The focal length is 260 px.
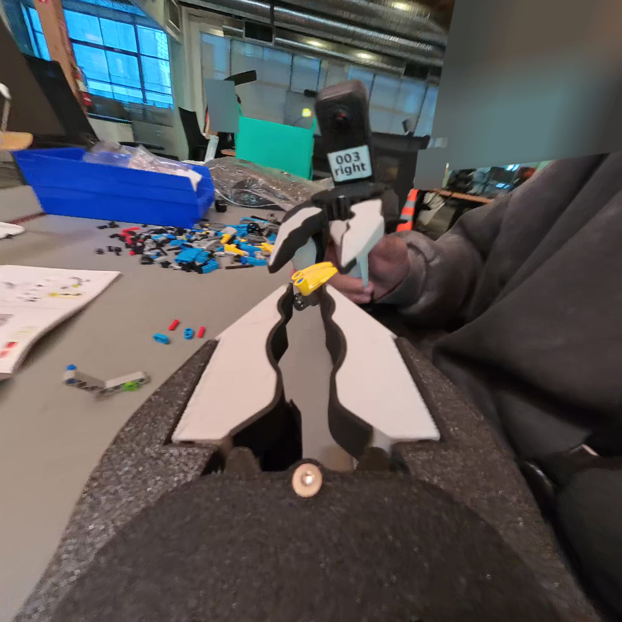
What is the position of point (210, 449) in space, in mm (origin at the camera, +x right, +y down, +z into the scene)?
(-23, 32, 60)

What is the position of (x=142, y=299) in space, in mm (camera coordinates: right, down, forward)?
(-203, -14, 313)

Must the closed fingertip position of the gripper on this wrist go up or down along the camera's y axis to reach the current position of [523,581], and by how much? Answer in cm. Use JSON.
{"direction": "down", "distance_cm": 5.6}

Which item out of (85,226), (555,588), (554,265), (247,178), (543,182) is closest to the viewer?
(555,588)

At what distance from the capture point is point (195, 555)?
4.2 centimetres

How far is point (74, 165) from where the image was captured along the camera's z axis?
0.455 m

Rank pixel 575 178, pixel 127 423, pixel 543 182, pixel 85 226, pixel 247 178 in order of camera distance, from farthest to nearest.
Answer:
pixel 247 178 > pixel 85 226 > pixel 543 182 > pixel 575 178 > pixel 127 423

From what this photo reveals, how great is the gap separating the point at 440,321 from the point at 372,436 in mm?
353

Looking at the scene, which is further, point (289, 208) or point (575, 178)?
point (289, 208)

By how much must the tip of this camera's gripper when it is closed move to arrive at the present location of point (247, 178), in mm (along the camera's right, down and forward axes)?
(-183, -369, 602)

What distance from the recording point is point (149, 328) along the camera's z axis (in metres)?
0.272

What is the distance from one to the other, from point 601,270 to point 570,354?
0.208 feet

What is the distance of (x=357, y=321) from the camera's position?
10.4 cm

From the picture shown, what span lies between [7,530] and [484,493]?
0.704ft

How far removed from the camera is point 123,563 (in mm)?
41

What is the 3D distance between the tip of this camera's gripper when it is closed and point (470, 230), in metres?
0.330

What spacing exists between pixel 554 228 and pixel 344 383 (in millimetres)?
279

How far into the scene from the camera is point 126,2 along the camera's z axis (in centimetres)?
412.3

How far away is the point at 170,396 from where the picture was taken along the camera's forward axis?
0.073 m

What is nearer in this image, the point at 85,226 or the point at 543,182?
the point at 543,182

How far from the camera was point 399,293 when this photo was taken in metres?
0.329

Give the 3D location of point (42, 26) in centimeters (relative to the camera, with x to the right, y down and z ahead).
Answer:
(-289.0, -306.4, 280.6)

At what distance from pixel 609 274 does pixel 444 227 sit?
15.381ft

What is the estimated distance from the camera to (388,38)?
14.768 ft

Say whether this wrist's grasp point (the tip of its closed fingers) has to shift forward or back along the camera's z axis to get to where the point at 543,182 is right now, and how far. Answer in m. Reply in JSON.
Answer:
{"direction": "forward", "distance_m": 0.110}

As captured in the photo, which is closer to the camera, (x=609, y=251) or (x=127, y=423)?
(x=127, y=423)

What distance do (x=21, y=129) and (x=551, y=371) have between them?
71.2cm
